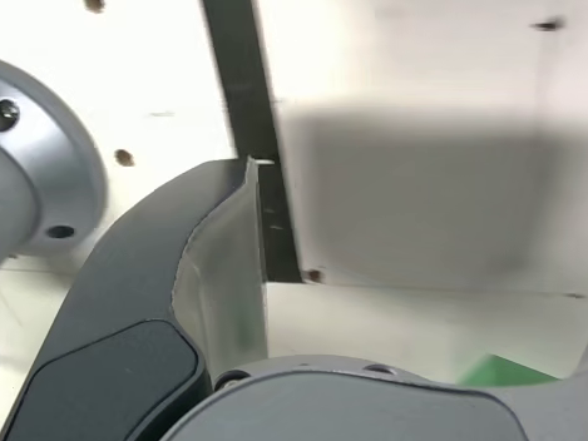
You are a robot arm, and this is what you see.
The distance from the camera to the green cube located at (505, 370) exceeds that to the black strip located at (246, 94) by 61 mm.
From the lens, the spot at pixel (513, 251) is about 209 mm away.
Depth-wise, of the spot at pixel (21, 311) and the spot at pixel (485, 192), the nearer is the spot at pixel (485, 192).
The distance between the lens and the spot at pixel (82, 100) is 197 mm.
